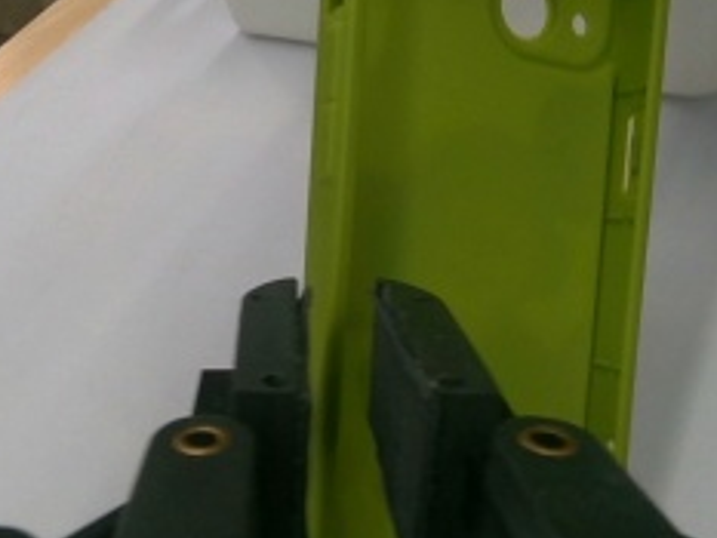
Q1. What's the distance from my viewpoint to the spot at pixel [109, 201]?
1: 15.6 cm 2: 32.9 cm
A1. 2

Q2. Estimate the camera's range to the spot at pixel [226, 173].
1: 51.5 cm 2: 81.1 cm 3: 20.8 cm 4: 32.7 cm
A2. 4

Q3. The spot at pixel [435, 336] — depth?
1: 1.9 cm 2: 9.1 cm 3: 0.9 cm 4: 4.2 cm
A3. 2

Q4. Is the distance from the camera to the spot at pixel [632, 130] greater than the distance to the spot at pixel [438, 416]?
1: Yes 2: No
A4. 1

